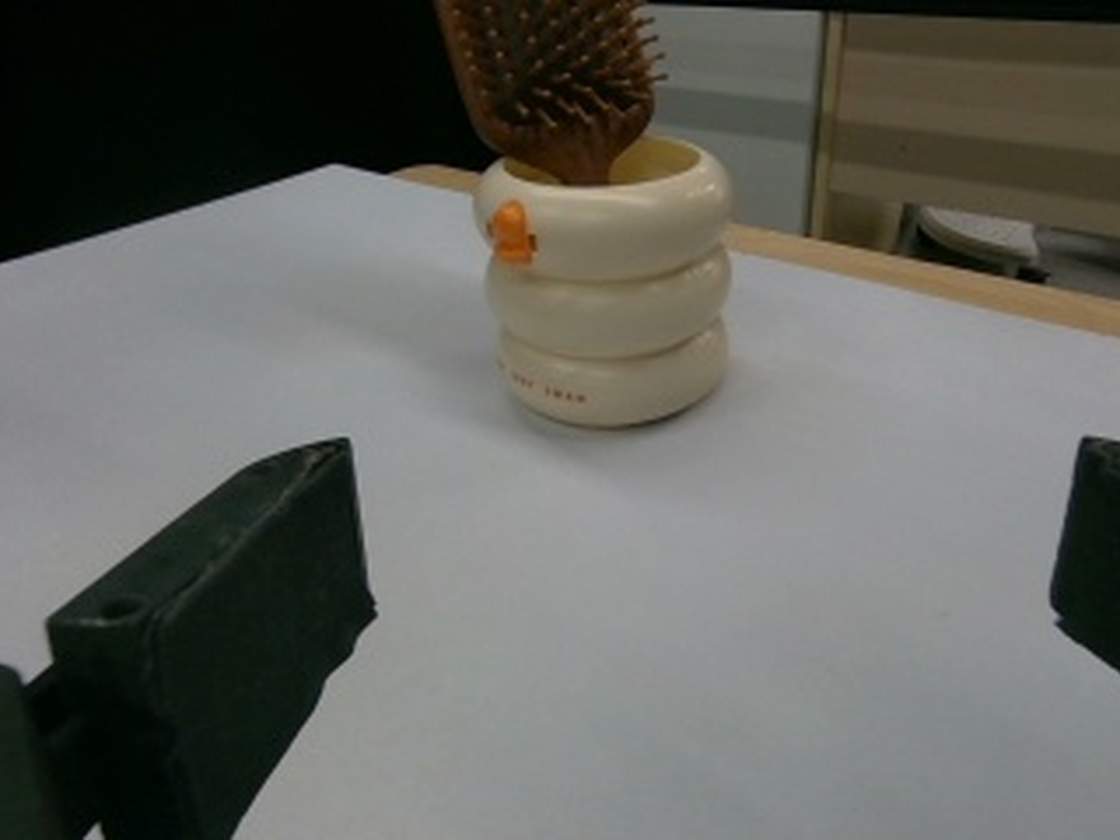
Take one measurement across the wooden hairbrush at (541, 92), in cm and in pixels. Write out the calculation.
Real size: about 7.6 cm
Endpoints: (463, 92), (652, 92)
Size in pixels = 652 - 463 = 189 px
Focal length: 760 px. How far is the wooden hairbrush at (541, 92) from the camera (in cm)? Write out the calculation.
Distance = focal length * real size / size in pixels = 760 * 7.6 / 189 = 30.6 cm
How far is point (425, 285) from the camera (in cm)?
44.9
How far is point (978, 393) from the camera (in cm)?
33.4
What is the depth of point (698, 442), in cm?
31.0
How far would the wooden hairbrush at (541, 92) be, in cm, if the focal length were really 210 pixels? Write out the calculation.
Distance = focal length * real size / size in pixels = 210 * 7.6 / 189 = 8.4 cm
